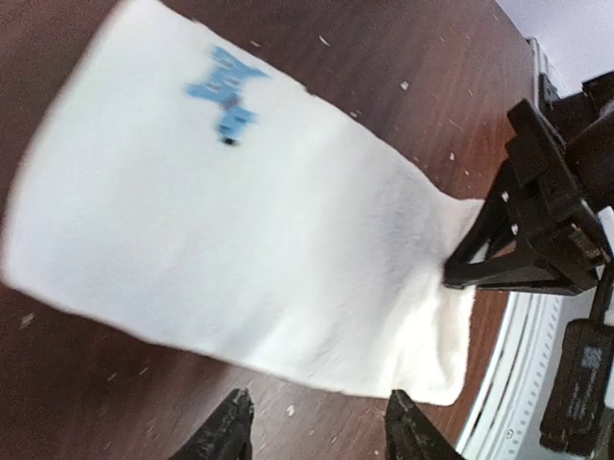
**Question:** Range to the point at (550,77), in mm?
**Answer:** 409 millimeters

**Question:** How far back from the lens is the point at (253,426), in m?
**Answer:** 0.138 meters

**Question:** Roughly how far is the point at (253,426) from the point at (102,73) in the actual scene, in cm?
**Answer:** 18.6 centimeters

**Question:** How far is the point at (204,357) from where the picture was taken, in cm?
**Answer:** 13.2 centimeters

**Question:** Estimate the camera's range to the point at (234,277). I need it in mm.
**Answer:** 140 millimeters

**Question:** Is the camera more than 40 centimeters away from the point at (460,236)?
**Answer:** No

